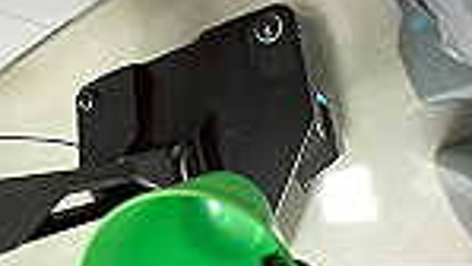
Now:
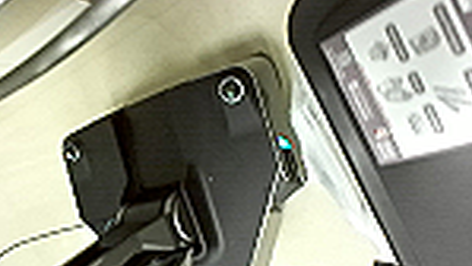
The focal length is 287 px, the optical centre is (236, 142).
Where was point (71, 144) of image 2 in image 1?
[87, 93]
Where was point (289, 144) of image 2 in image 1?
[328, 104]
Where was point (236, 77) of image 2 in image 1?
[276, 14]
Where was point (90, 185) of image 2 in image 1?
[96, 138]
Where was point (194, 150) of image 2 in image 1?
[217, 97]
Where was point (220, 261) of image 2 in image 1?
hidden
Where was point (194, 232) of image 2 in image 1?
hidden
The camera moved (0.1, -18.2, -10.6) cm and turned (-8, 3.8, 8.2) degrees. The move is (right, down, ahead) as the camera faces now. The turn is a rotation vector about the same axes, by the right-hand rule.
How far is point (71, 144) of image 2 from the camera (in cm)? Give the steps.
Same point in image 1: (87, 93)
Lens distortion: small
With the camera's turn undone = (87, 93) rotated by (8, -3.8, -8.2) degrees = (48, 73)
Disparity in y = 73 - 144 = -71 px
Pixels from centre = 73 - 142 = -69 px
Depth = (focal length * move down - pixels from centre * move ahead) / disparity = (287 * (-18.2) - (-69) * (-10.6)) / (-71) = (-5223.4 - 731.4) / (-71) = -5954.8 / (-71) = 83.9 cm
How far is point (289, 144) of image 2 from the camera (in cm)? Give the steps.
Same point in image 1: (328, 104)
Lens distortion: small
With the camera's turn undone = (328, 104) rotated by (8, -3.8, -8.2) degrees = (301, 52)
Disparity in y = 52 - 144 = -92 px
Pixels from centre = 52 - 142 = -90 px
Depth = (focal length * move down - pixels from centre * move ahead) / disparity = (287 * (-18.2) - (-90) * (-10.6)) / (-92) = (-5223.4 - 954) / (-92) = -6177.4 / (-92) = 67.1 cm
